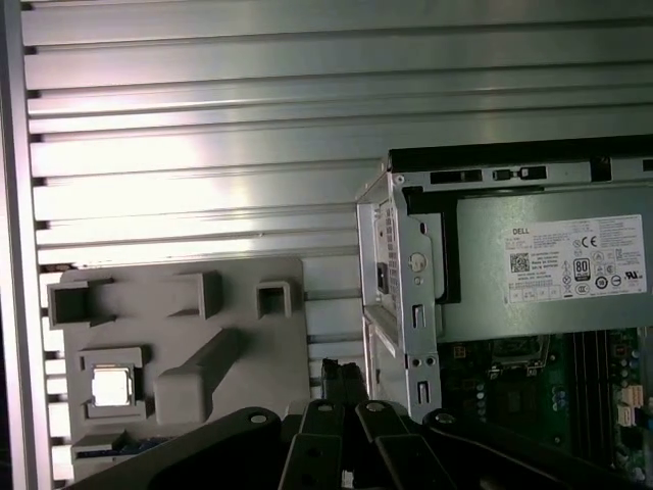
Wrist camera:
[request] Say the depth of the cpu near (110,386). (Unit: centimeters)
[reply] About 34.9 centimeters
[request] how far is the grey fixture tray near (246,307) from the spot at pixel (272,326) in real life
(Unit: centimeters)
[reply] About 2.9 centimeters
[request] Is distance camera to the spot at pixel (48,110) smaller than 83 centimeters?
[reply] Yep
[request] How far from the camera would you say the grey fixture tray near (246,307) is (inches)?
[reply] About 14.3 inches
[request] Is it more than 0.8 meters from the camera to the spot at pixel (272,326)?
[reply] Nope
